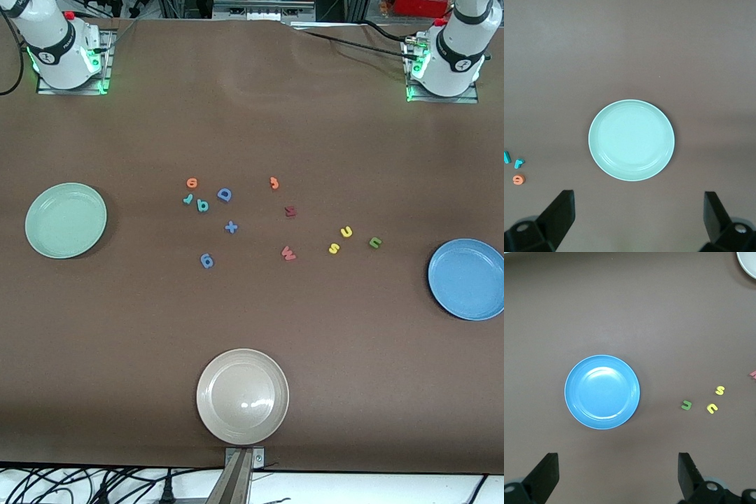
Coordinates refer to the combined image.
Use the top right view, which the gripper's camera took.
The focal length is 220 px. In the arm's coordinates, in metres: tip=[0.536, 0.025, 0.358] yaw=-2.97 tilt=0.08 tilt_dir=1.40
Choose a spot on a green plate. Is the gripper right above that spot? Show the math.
Green plate: at (632, 140)
Where the gripper would land: (653, 112)
Gap right in the image ≈ -0.054 m
Gap up in the image ≈ -0.069 m
Image right, in the arm's axes = (cos(yaw), sin(yaw)) = (cos(-2.97), sin(-2.97)) = (-0.985, -0.171)
Image up, in the arm's axes = (-sin(yaw), cos(yaw)) = (0.171, -0.985)
Move = gap right × image right + gap up × image up = -0.054 × (-0.985, -0.171) + (-0.069) × (0.171, -0.985) = (0.041, 0.077) m
Goal = tip + move = (0.536, 0.025) + (0.041, 0.077) = (0.577, 0.102) m
Length of the move = √(0.041² + 0.077²) = 0.087 m
Lined up (within 0.02 m)? 0.087 ≥ 0.02, so no
